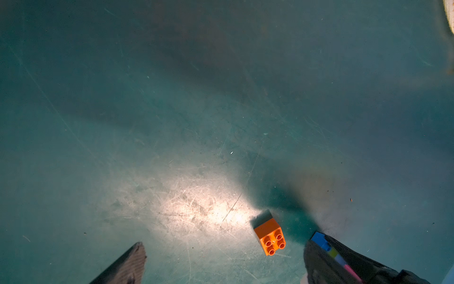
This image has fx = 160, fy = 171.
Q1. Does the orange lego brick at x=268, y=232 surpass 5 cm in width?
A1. no

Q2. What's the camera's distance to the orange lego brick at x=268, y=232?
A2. 20.9 cm

